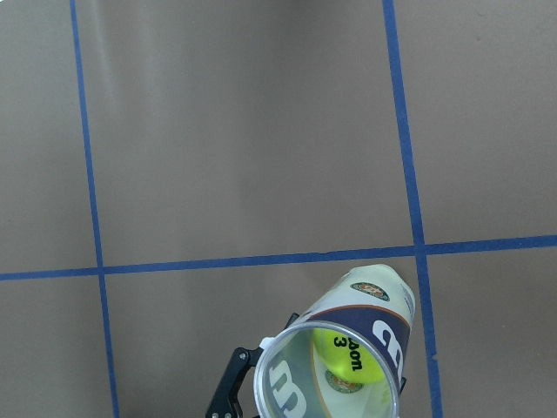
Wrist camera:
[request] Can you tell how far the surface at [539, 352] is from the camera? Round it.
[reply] 0.35 m.
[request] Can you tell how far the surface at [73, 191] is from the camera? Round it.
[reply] 0.55 m.
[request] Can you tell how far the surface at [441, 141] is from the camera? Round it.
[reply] 0.38 m.
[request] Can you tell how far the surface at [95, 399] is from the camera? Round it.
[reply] 0.54 m.
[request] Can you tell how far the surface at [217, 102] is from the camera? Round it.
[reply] 0.46 m.
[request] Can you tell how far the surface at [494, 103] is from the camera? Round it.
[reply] 0.36 m.
